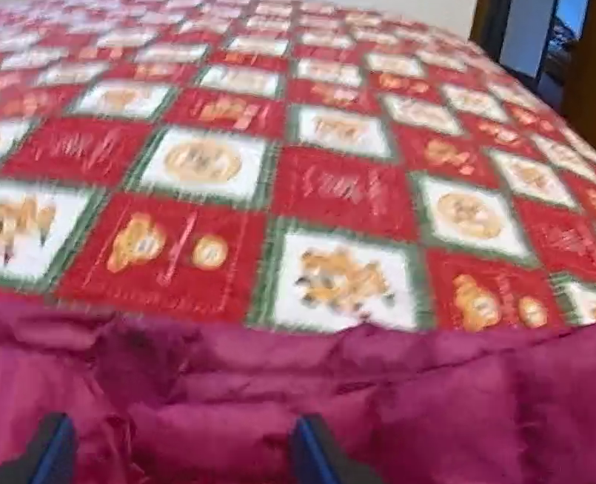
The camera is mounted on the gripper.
The distance from the camera to the surface at (x=283, y=261) comes out to 0.242 meters.
Along the camera's viewing axis, the surface at (x=135, y=374) is 0.127 meters out.
Relative to the camera, the surface at (x=323, y=300) sits at a depth of 0.225 meters.
